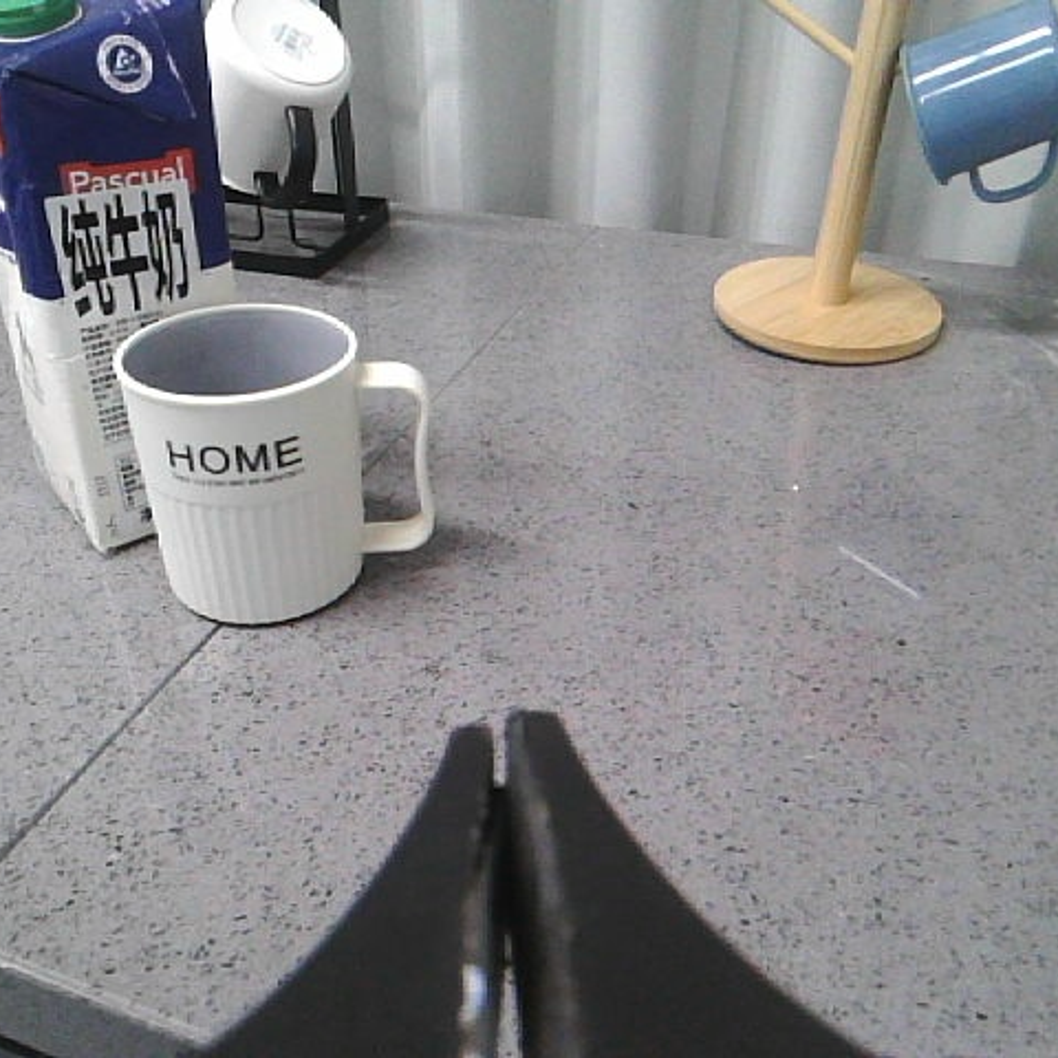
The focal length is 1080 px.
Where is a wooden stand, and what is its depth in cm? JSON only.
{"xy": [825, 307], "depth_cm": 62.1}
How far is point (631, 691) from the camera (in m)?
0.371
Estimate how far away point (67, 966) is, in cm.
28.4
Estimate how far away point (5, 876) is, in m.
0.308
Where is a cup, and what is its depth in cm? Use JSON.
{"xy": [221, 486], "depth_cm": 36.5}
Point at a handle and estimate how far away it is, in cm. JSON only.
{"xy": [402, 534], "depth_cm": 42.4}
